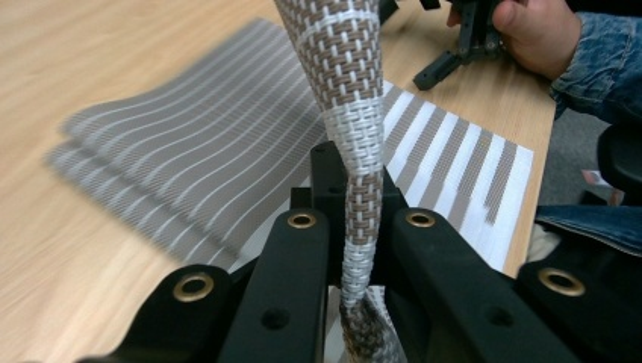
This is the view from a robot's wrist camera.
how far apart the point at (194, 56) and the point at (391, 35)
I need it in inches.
roughly 8 inches
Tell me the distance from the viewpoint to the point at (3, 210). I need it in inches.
About 8 inches from the camera.
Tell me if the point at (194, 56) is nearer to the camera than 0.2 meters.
No
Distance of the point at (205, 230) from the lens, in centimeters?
About 22 centimeters.
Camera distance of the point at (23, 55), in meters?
The depth is 0.29 meters.
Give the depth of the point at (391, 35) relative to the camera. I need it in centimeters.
I'd estimate 37 centimeters.
